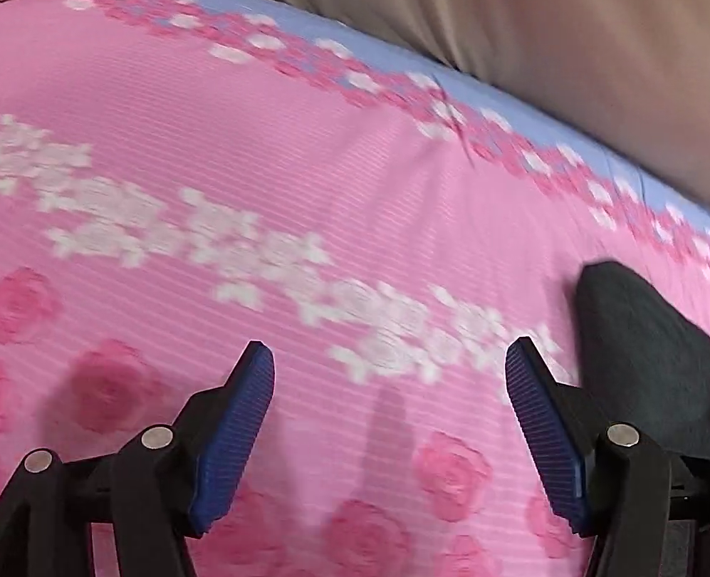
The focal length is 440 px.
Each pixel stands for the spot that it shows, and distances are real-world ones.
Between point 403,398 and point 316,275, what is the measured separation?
0.239ft

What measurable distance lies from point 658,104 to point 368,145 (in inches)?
14.96

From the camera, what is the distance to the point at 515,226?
31.0cm

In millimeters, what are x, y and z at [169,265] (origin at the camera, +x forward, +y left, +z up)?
(188, 85, 9)

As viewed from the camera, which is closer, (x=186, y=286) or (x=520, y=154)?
(x=186, y=286)

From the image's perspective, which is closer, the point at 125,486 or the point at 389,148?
the point at 125,486

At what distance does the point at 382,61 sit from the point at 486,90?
0.472 ft

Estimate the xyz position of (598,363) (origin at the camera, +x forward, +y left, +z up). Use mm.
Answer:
(226, -140, -47)

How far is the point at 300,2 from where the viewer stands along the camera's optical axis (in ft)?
1.556

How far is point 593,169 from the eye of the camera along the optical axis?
452 millimetres

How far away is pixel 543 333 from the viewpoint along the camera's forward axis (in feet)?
0.801

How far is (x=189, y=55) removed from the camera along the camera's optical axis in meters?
0.311

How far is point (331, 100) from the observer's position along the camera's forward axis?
336 millimetres

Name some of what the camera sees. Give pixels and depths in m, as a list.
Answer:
- bed sheet (176, 102): 0.263 m

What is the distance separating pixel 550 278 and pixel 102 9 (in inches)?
18.70

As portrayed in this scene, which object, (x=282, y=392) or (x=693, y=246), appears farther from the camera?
(x=693, y=246)

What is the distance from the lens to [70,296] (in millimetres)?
158

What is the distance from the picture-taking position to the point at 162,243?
0.193 meters
